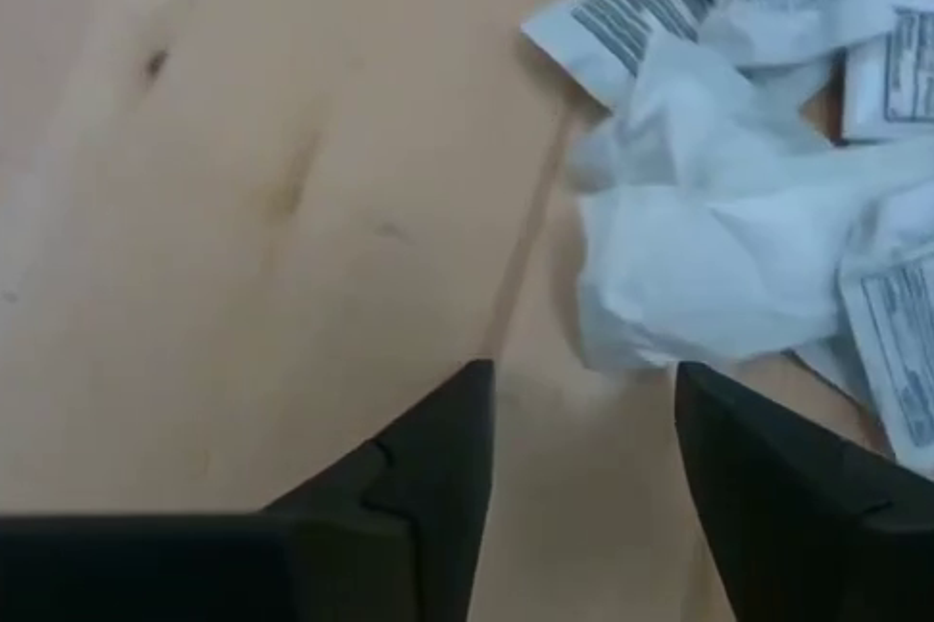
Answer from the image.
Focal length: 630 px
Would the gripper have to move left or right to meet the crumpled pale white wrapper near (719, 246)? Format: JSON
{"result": "right"}
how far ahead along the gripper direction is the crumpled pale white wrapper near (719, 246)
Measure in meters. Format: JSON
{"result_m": 0.01}
